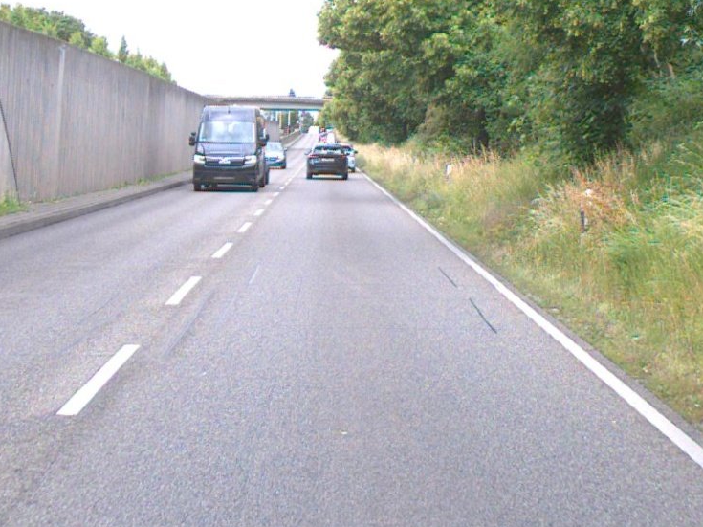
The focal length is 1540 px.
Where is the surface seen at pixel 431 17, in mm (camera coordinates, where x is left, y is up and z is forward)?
(-2131, 6159, 40346)

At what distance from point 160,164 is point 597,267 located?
37429 mm

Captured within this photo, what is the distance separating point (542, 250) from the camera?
1867 centimetres

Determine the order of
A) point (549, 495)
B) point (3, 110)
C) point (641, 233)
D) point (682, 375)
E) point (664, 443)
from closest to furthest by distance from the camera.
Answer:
1. point (549, 495)
2. point (664, 443)
3. point (682, 375)
4. point (641, 233)
5. point (3, 110)

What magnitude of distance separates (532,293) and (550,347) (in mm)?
4492

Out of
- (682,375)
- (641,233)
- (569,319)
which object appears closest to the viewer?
(682,375)

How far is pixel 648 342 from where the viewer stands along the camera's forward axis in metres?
11.8

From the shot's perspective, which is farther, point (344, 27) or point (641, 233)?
point (344, 27)

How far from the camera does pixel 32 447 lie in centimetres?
791

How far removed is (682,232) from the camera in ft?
47.4

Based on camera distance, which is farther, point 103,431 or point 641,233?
point 641,233

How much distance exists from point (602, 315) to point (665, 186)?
171 inches

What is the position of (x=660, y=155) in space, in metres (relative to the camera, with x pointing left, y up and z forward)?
(-4.02, 1.34, 20.03)

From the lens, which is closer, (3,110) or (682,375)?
(682,375)

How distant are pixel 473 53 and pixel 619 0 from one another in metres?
18.5

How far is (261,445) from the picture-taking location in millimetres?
8026

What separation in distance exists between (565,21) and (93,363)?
12313mm

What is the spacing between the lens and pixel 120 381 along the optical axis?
9969 millimetres

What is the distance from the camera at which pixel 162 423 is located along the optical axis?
859cm

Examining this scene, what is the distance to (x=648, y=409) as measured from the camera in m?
9.21

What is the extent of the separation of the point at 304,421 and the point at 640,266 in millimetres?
7006

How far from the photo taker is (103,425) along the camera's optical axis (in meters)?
8.53

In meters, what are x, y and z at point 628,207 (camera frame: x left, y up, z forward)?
(-3.01, 0.59, 16.73)
